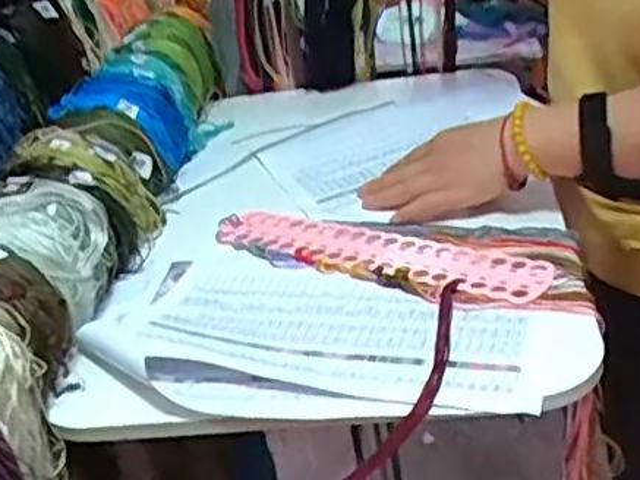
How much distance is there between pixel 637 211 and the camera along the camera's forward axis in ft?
2.532

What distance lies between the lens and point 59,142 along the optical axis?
697 millimetres

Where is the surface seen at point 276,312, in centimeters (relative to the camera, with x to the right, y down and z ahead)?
(-3.2, 5.3, 61.1)

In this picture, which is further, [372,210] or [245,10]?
[245,10]

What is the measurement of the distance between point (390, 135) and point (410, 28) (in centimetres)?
21.3

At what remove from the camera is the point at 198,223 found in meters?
0.738

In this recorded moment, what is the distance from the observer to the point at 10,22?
0.908 metres

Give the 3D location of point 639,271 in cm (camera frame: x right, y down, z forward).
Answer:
(31.1, 3.1, 80.5)

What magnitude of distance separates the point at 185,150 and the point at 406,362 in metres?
0.385

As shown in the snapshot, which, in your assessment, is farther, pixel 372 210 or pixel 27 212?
pixel 372 210

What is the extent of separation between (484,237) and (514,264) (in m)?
0.037

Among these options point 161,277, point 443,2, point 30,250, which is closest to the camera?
point 30,250

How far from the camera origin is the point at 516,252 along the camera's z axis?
61.8 cm

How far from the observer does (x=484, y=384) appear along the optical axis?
0.513 metres

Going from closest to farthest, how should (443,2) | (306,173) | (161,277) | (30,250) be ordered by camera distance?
(30,250)
(161,277)
(306,173)
(443,2)

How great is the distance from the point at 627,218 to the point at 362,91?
30.7 cm

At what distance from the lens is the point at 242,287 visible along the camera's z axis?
644 mm

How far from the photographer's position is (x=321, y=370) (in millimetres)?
546

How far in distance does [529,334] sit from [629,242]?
11.76 inches

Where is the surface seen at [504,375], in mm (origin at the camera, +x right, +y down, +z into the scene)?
(115, 84, 516)

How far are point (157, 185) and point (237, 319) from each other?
206 millimetres

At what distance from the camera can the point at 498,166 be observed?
2.134ft

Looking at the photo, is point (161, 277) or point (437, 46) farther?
point (437, 46)
